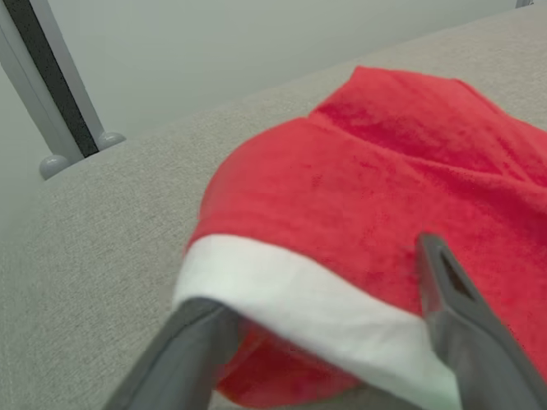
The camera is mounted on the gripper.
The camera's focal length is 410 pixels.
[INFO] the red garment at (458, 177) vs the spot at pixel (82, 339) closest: red garment at (458, 177)
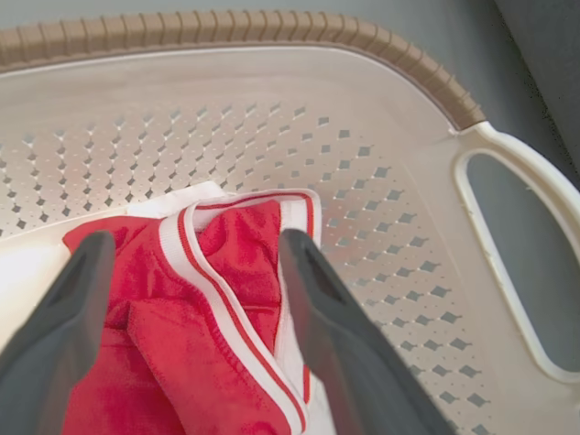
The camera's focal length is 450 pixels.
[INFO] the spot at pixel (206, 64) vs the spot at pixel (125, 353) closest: spot at pixel (206, 64)
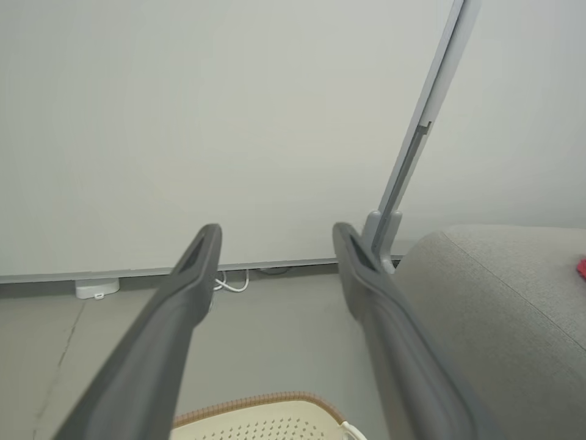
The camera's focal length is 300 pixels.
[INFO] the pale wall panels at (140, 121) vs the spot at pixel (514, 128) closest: pale wall panels at (140, 121)
